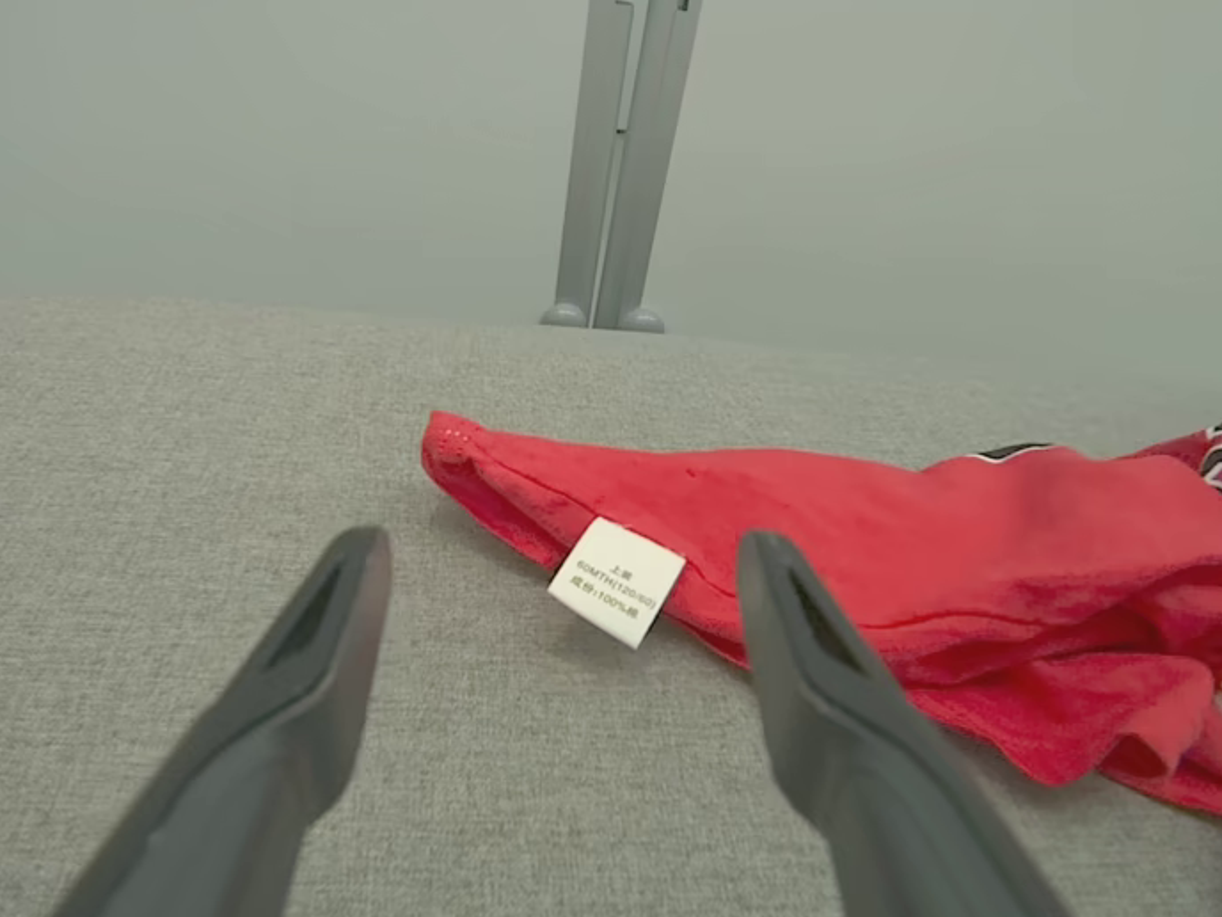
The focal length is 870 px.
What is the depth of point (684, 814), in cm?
18.9
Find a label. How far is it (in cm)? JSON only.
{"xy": [618, 571], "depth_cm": 21.2}
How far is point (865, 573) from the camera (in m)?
0.223
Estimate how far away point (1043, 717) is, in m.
0.204
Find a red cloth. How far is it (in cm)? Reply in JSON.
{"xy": [1054, 580], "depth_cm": 19.7}
